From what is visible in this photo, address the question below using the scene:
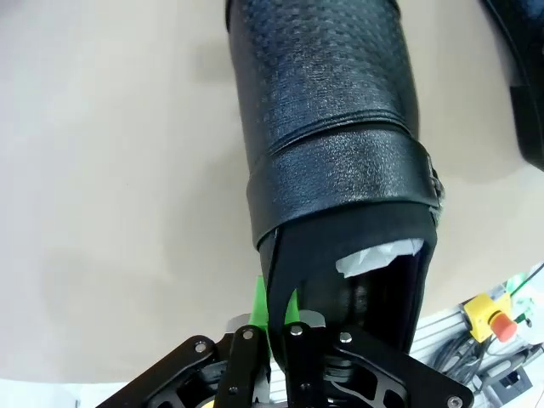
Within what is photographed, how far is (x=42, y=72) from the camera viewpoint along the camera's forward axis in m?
0.137

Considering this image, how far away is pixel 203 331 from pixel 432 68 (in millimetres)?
244

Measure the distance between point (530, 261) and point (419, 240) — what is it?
26.7cm

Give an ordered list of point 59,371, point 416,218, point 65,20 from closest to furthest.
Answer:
point 416,218, point 65,20, point 59,371

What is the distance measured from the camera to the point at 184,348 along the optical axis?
0.096 metres

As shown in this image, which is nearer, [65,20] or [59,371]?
[65,20]

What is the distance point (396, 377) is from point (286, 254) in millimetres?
52

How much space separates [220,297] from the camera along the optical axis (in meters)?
0.208

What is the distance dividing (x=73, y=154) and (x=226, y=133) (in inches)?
3.82

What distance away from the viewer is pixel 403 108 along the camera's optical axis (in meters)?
0.105

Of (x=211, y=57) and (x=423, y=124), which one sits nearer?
(x=211, y=57)

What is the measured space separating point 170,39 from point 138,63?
0.072 ft

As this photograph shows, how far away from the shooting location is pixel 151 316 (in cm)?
21.0

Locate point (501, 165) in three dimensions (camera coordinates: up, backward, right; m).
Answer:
(0.034, -0.191, 0.177)

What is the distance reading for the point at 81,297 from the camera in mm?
198

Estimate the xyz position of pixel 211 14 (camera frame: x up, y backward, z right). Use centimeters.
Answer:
(10.3, -13.9, -3.3)

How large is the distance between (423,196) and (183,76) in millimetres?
132

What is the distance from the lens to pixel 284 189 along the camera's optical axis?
0.096 m

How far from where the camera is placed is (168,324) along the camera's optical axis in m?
0.214

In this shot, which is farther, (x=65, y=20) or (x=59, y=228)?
(x=59, y=228)

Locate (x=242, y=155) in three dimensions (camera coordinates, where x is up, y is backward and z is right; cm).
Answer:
(3.0, -17.1, -1.7)

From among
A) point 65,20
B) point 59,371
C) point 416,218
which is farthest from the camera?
point 59,371

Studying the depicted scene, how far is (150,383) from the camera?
3.18 inches
